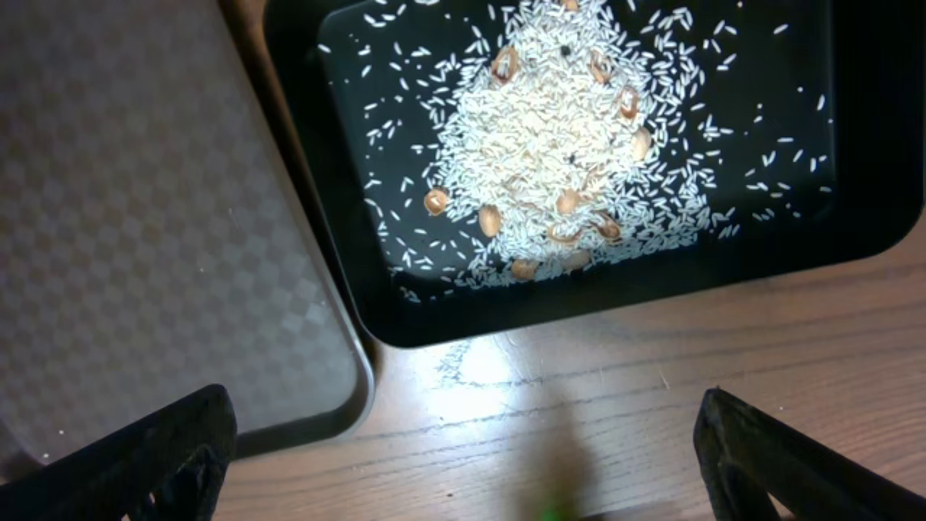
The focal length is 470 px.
To be level with the shallow black rectangular tray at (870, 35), the gripper must still advance 0.163 meters.
Per the wrist feed, pointing the jaws at the shallow black rectangular tray needs a move up.
Horizontally, the shallow black rectangular tray is offset from the gripper to the right.
